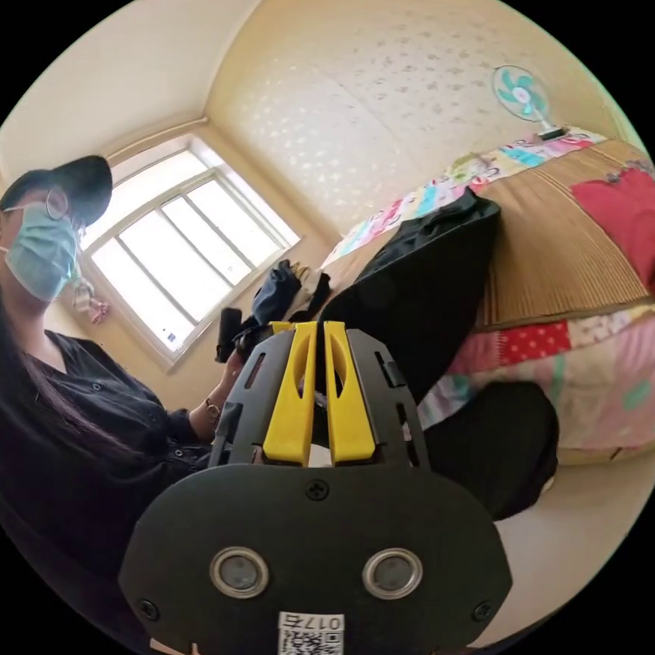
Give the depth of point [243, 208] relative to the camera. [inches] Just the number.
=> 91.9
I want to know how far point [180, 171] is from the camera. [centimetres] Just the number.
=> 189.3
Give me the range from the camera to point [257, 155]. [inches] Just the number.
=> 81.7
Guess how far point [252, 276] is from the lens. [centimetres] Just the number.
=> 217.0
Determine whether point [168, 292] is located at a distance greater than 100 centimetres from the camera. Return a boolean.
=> True
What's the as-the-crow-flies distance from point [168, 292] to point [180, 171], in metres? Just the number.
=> 1.747
